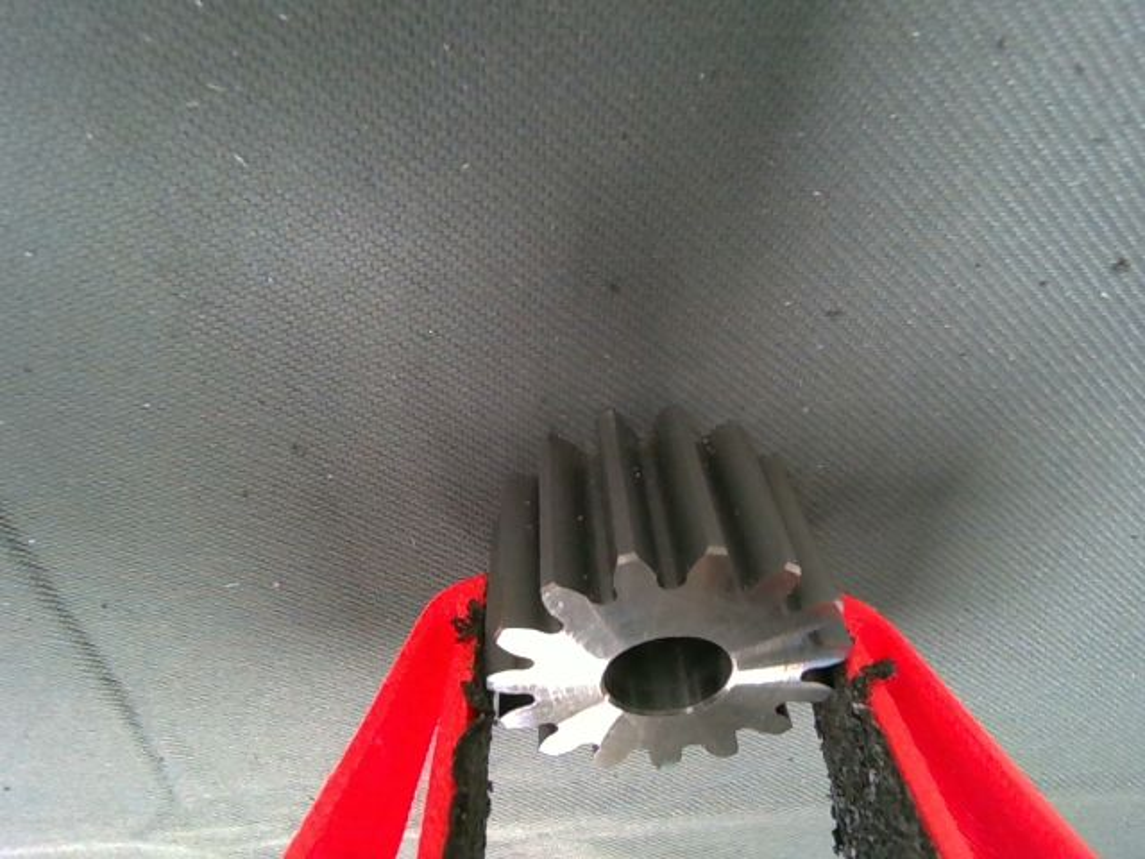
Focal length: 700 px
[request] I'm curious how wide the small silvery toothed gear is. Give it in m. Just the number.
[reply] 0.036
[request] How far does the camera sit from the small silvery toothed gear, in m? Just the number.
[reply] 0.070
